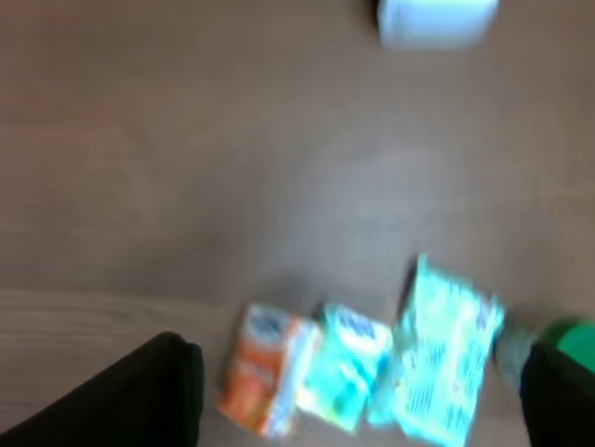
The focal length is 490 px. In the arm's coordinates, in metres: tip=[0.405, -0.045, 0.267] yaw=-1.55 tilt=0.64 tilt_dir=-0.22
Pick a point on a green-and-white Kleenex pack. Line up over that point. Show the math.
Green-and-white Kleenex pack: at (356, 338)
Where the gripper would land: (293, 291)
Error right in the image ≈ 0.042 m
Error up in the image ≈ -0.030 m
Image right, in the arm's axes = (cos(yaw), sin(yaw)) = (cos(-1.55), sin(-1.55)) = (0.021, -1.000)
Image up, in the arm's axes = (-sin(yaw), cos(yaw)) = (1.000, 0.021)
Move = error right × image right + error up × image up = 0.042 × (0.021, -1.000) + (-0.030) × (1.000, 0.021) = (-0.029, -0.043) m
New position = tip + move = (0.405, -0.045) + (-0.029, -0.043) = (0.376, -0.088) m
Length of the move = √((-0.029)² + (-0.043)²) = 0.052 m
Lined up before moving (within 0.02 m)? 0.052 ≥ 0.02, so no
